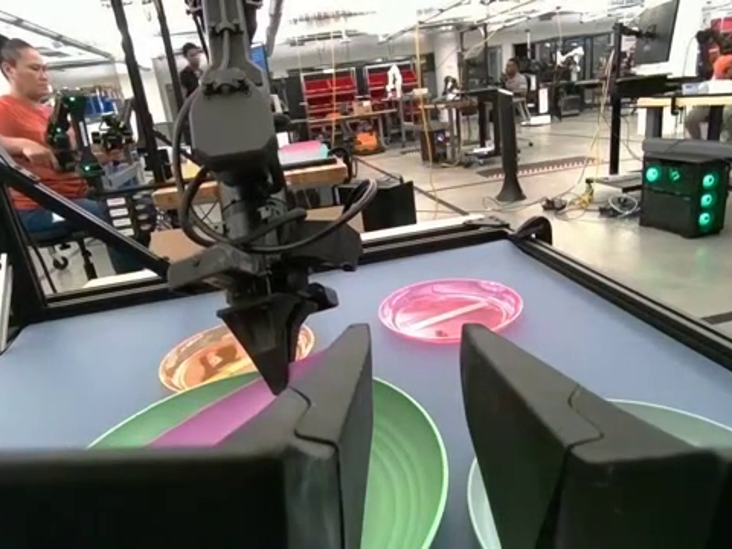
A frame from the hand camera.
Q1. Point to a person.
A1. (16, 122)

